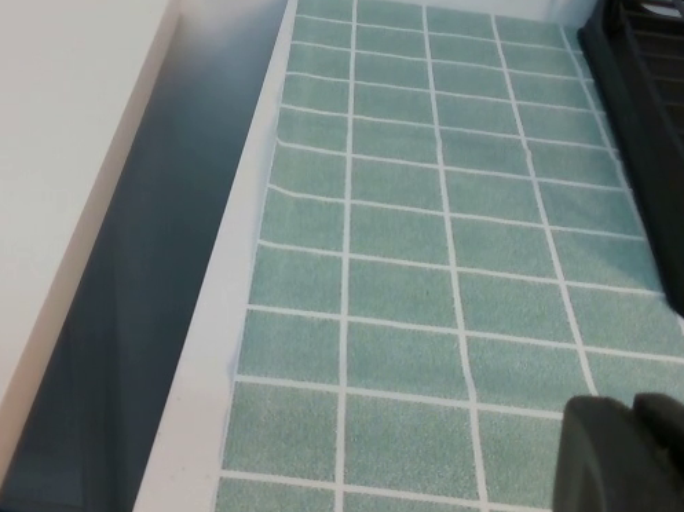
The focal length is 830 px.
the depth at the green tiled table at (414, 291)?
That's 14.6 inches.

